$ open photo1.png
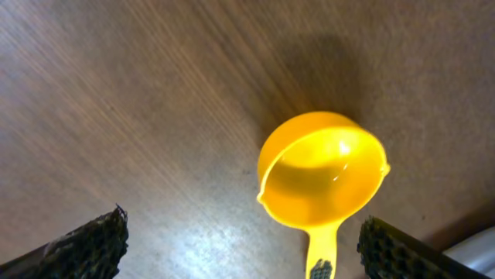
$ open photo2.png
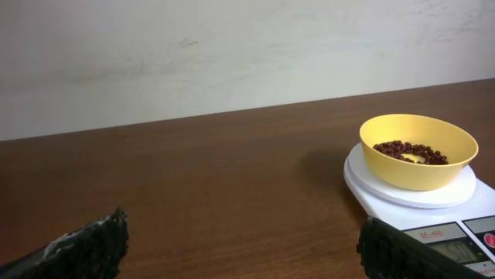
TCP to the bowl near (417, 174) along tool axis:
6 inches
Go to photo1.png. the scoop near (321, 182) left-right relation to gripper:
Right
